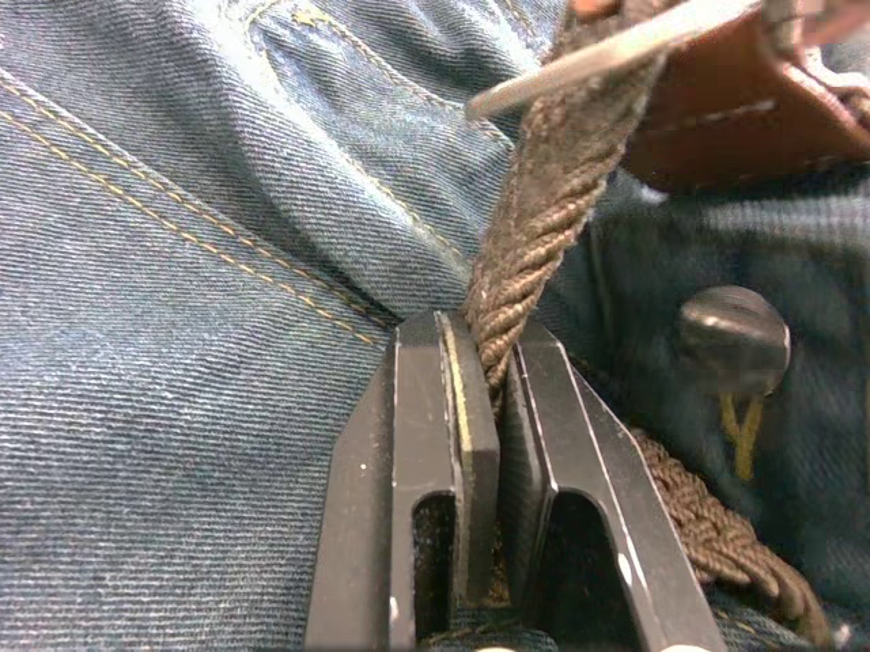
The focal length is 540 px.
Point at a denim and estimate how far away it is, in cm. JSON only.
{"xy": [246, 184], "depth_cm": 11.2}
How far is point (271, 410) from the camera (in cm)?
9.4
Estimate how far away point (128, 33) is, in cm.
12.0
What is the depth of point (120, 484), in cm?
8.3
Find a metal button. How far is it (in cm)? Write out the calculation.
Position in the image: (736, 340)
Edge pixels: (734, 287), (734, 393)
Span in pixels = 393 - 287 = 106 px
True span ≈ 1.7 cm
Distance from the camera = focal length * true span / span in pixels = 540 * 1.7 / 106 = 8.7 cm
